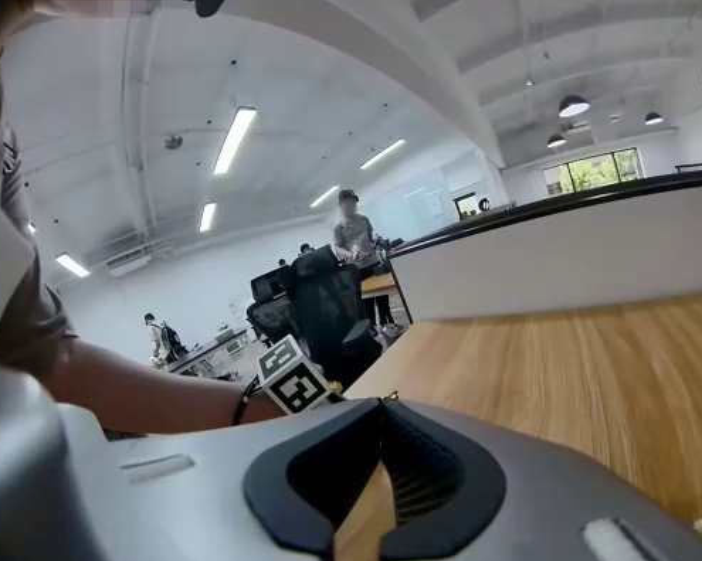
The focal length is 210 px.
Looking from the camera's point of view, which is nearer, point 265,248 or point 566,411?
point 566,411

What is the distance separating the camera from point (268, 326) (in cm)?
147.7

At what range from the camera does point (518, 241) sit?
0.416m

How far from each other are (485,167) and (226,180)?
5.656 meters

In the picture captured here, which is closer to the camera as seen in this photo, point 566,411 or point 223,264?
point 566,411

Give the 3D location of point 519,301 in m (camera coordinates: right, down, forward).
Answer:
(0.434, 0.047, 0.449)

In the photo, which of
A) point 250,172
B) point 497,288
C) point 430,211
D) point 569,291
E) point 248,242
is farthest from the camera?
point 248,242

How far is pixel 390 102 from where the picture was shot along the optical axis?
372.3 centimetres

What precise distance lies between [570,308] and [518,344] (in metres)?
0.190

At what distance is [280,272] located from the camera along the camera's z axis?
1462 millimetres

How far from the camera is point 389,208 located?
5.697 metres

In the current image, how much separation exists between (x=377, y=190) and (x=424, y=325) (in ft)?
18.900

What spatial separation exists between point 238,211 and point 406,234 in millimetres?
4508

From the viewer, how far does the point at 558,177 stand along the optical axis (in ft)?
14.171

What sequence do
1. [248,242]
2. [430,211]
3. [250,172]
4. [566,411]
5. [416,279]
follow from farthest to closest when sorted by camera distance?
1. [248,242]
2. [430,211]
3. [250,172]
4. [416,279]
5. [566,411]

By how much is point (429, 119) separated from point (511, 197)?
3.742 meters

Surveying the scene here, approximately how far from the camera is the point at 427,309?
667 mm

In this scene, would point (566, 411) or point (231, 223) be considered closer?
point (566, 411)

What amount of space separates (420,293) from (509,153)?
24.469ft

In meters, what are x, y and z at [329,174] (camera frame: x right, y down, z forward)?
(-0.690, -3.146, 6.186)

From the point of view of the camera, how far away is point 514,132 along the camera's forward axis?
465.3 centimetres

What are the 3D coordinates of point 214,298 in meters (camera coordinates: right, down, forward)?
(-3.380, 0.386, 4.997)

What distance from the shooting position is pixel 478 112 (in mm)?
3569
